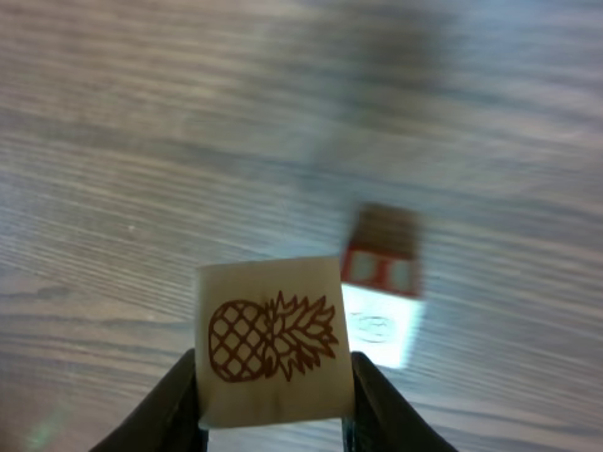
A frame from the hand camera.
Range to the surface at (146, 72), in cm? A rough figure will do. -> 16 centimetres
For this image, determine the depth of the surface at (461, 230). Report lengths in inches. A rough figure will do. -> 6 inches
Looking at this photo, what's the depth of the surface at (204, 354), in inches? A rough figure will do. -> 3 inches
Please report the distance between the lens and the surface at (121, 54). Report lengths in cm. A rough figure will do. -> 16 centimetres
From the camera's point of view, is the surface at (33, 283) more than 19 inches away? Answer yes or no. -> no
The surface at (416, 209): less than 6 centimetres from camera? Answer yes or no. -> no
